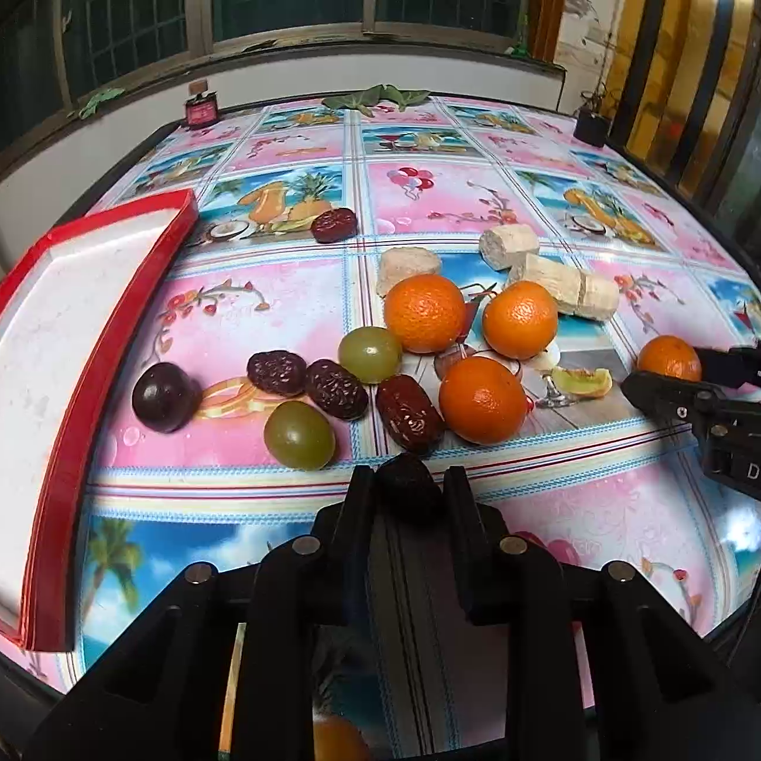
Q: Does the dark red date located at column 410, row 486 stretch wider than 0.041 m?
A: no
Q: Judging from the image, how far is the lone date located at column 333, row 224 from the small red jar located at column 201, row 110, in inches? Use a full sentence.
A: The actual distance between the lone date located at column 333, row 224 and the small red jar located at column 201, row 110 is close to 19 in.
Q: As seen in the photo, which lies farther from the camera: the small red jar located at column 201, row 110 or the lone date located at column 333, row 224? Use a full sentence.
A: Given the small red jar located at column 201, row 110 and the lone date located at column 333, row 224, the farther one from the lens is the small red jar.
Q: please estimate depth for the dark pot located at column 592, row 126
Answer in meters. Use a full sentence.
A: From the viewpoint of this photo, the dark pot located at column 592, row 126 is 0.42 m away.
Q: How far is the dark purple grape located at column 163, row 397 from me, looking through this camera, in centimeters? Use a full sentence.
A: From the lens, the dark purple grape located at column 163, row 397 is about 12 cm away.
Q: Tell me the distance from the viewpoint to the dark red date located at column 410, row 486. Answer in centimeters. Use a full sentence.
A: The distance from the camera to the dark red date located at column 410, row 486 is 11 cm.
